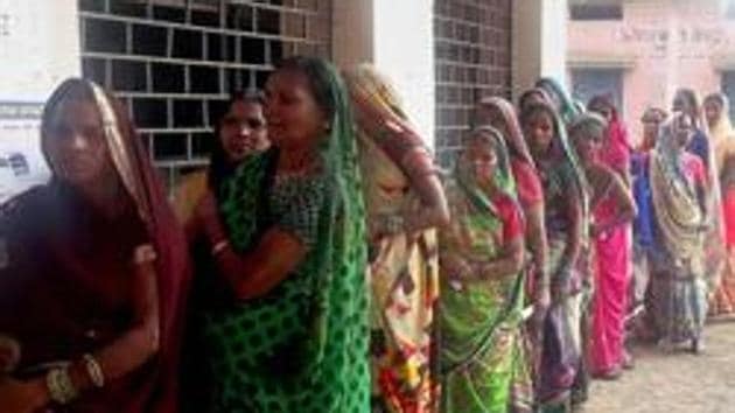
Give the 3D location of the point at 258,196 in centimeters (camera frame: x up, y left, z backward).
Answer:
(2, 26, -280)

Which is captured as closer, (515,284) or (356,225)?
(356,225)

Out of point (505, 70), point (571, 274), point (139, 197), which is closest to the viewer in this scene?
point (139, 197)

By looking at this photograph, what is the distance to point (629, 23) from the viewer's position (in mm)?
20312

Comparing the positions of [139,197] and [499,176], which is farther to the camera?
[499,176]

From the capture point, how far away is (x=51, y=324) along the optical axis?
98.6 inches

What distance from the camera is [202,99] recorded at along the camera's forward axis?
4.07 metres

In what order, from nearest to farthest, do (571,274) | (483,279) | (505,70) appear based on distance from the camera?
(483,279) → (571,274) → (505,70)

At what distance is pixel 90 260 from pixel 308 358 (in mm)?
604

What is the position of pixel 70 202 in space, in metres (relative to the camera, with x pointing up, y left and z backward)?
(0.01, 0.64, -2.53)

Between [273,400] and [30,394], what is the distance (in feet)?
2.05

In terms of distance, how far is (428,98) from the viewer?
556 cm

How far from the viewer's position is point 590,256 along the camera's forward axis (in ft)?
19.7

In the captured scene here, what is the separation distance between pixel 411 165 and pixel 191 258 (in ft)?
3.37

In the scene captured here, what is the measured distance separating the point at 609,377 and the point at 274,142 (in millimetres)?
4300

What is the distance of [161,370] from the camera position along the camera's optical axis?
266 centimetres

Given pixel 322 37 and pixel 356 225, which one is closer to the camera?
pixel 356 225

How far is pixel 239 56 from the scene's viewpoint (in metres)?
4.31

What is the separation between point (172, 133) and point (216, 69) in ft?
1.31

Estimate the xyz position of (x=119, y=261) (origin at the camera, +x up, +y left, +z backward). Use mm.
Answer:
(-120, 538, -2533)

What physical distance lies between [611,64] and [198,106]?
17.1 m

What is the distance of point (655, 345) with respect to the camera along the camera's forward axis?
770cm

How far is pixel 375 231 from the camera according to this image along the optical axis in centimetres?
366
